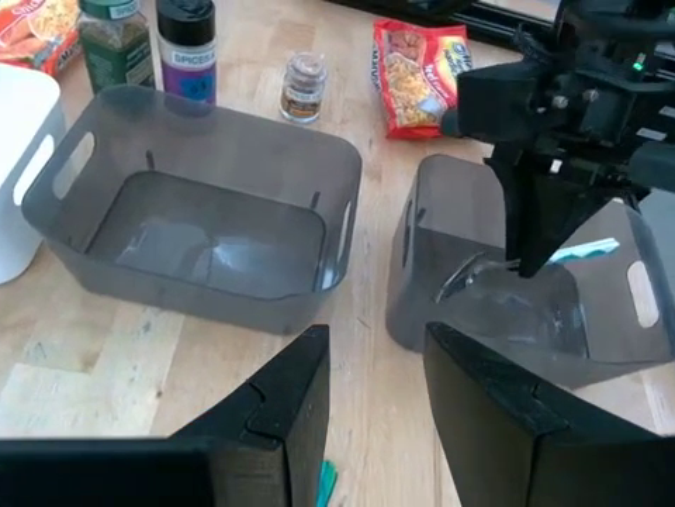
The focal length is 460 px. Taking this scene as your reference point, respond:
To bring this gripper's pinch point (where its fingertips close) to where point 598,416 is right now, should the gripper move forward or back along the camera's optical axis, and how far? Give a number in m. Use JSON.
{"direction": "back", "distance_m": 0.047}

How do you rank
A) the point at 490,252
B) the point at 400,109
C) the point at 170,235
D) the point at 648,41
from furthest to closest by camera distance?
the point at 400,109 > the point at 490,252 > the point at 170,235 > the point at 648,41

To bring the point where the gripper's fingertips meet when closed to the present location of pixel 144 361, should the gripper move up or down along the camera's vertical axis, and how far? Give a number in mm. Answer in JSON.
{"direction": "down", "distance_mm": 51}

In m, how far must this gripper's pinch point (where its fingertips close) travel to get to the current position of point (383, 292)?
0.26

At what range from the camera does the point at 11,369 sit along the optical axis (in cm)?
27.6

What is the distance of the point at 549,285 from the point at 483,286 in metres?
0.07

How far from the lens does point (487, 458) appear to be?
7.3cm

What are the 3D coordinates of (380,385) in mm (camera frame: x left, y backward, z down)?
(-30, -325, 94)

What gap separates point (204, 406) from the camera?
291mm

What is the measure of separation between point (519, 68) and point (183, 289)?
23.1 cm

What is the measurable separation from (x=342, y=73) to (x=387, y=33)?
65 millimetres

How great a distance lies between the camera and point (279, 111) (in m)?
0.46

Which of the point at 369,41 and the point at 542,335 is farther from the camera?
the point at 369,41

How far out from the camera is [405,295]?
0.31 metres

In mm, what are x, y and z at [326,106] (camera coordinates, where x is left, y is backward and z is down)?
(12, -484, -156)

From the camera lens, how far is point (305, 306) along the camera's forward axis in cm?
28.8

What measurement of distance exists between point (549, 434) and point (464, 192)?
0.34 m

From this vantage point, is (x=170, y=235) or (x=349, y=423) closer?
(x=349, y=423)

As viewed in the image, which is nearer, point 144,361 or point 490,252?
point 144,361

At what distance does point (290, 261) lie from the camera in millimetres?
364

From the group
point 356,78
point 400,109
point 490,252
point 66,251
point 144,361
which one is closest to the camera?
point 66,251

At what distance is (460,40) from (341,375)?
406mm

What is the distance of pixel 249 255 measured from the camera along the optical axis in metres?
0.36

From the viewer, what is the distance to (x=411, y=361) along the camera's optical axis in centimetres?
34.1

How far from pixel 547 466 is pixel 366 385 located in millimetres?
275

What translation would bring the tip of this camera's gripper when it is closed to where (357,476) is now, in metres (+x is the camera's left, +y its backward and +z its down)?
(-0.004, -0.177, 0.121)

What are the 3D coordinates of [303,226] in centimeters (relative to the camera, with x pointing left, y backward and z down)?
(2.9, -38.4, -2.3)
